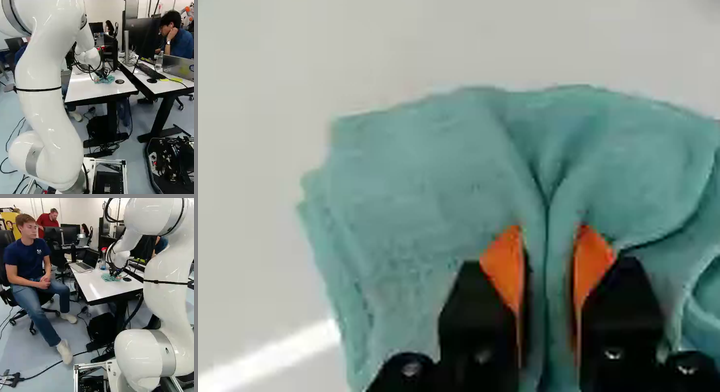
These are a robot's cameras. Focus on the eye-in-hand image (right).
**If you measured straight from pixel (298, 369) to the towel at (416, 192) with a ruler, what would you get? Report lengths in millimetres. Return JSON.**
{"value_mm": 97}

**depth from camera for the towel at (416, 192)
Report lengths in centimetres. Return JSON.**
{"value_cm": 20.6}

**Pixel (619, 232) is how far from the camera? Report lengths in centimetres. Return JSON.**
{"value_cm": 17.8}

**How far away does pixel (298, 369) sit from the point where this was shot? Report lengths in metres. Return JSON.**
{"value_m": 0.230}

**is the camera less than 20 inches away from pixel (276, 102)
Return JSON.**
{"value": true}

